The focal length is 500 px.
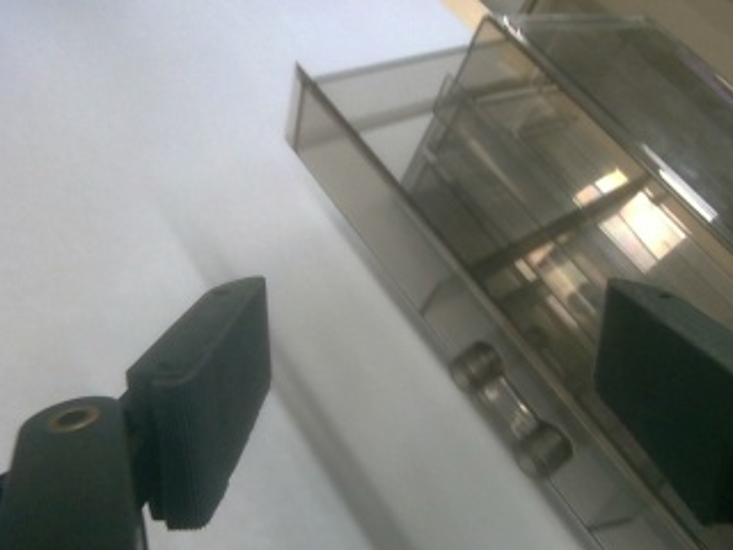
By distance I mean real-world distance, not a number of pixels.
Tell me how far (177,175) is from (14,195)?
0.208 feet

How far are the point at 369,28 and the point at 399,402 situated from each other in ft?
0.925

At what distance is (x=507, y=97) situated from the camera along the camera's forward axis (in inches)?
7.90

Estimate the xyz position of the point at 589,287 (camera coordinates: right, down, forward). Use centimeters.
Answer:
(9.1, 0.5, 19.8)

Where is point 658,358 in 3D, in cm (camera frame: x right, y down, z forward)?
(4.5, 1.3, 7.4)

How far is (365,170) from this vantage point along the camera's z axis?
14.3 cm

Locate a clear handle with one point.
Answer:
(511, 418)

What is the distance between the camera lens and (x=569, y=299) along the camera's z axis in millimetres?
204

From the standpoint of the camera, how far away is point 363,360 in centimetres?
20.9

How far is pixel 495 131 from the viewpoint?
0.207 meters

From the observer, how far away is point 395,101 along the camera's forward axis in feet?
0.595

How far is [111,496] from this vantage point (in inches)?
2.05

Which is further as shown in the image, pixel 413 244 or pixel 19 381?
pixel 19 381

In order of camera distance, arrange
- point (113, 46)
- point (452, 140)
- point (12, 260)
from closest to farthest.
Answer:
point (12, 260), point (452, 140), point (113, 46)

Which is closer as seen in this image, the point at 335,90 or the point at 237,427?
the point at 237,427

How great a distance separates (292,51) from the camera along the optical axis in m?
0.318

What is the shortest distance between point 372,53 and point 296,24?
0.178 ft
